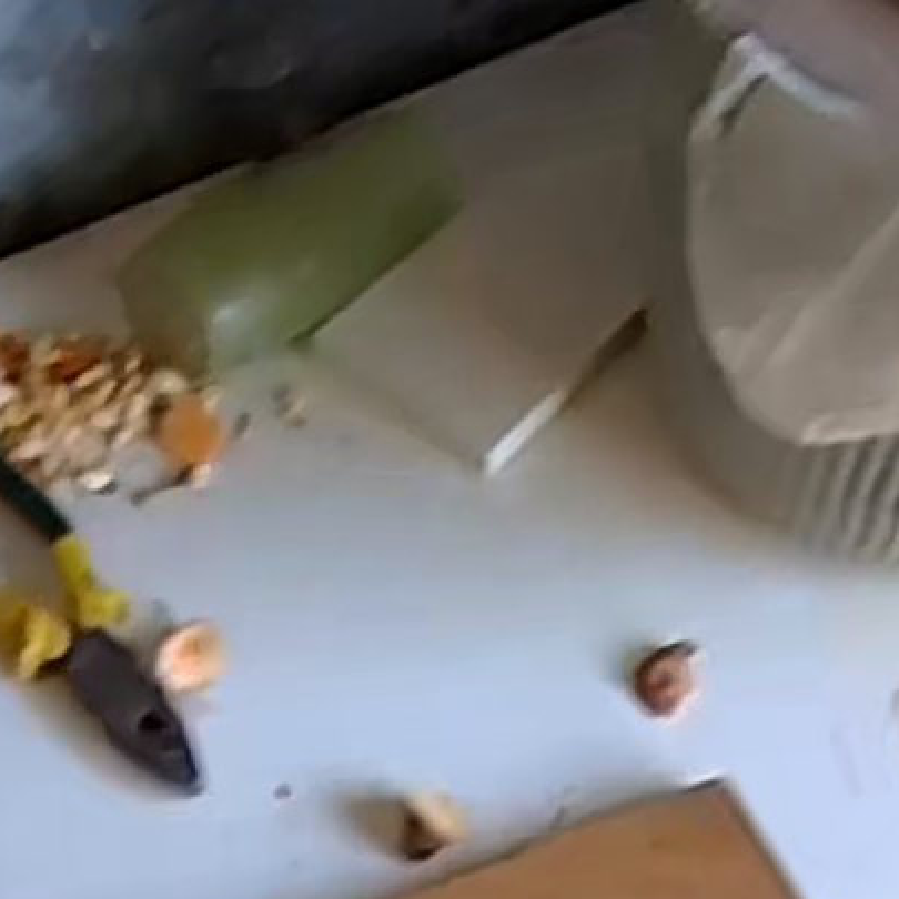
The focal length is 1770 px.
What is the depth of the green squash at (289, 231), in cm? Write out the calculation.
Edges: (130, 337), (445, 148)
Physical size ≈ 15.6 cm
Apparent size = √((445 - 130)² + (337 - 148)²) = 367 px
Distance = focal length × physical size / apparent size = 1770 × 15.6 / 367 = 75.2 cm
